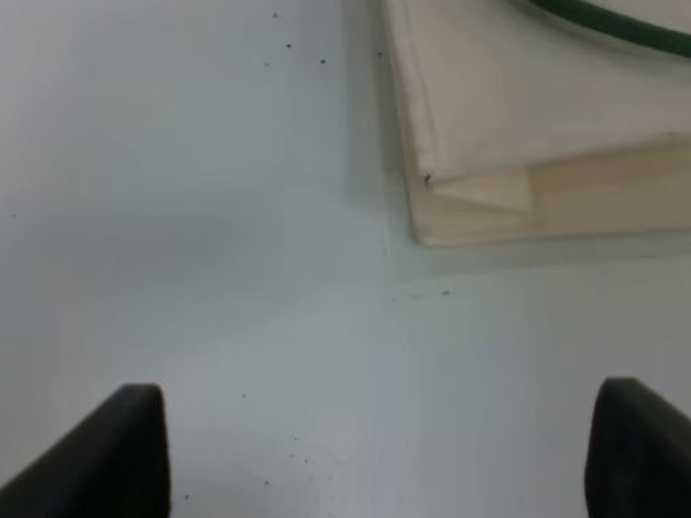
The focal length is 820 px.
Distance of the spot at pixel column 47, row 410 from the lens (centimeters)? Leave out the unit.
36.5
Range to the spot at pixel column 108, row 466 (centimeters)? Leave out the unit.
9.8
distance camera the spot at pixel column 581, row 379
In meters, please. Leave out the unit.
0.373
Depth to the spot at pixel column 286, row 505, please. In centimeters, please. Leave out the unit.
34.5
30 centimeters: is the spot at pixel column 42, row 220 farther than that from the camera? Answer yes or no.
yes
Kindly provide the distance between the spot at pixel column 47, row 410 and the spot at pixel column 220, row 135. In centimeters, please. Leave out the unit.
16.5
